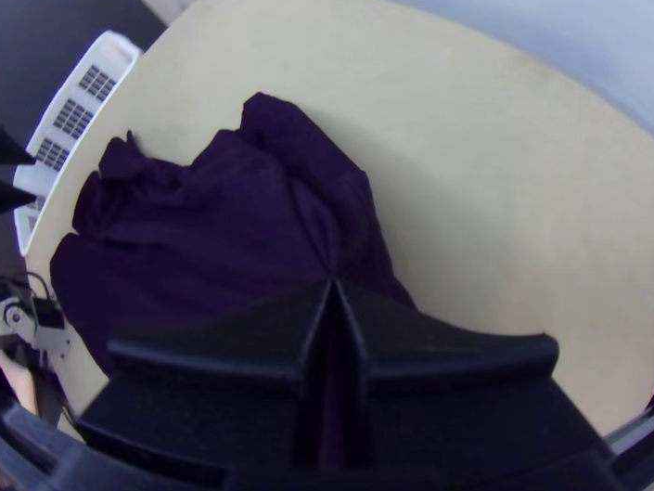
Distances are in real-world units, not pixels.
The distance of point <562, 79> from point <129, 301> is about 496 millimeters.
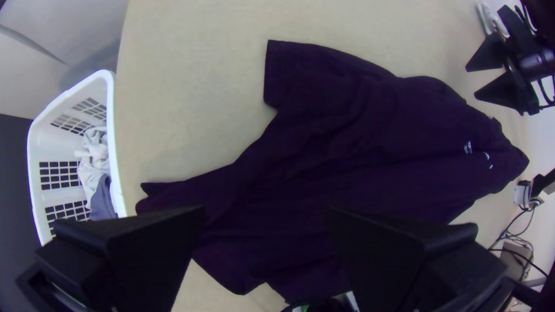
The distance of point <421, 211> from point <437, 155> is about 87 millimeters.
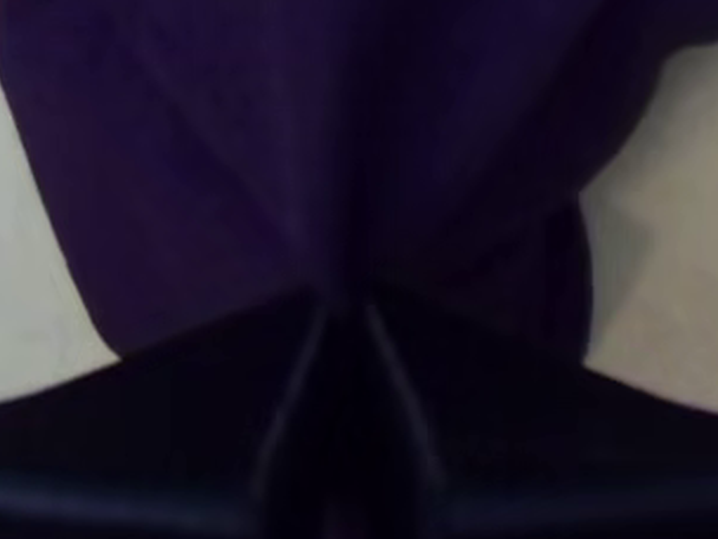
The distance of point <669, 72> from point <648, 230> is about 33 millimeters.
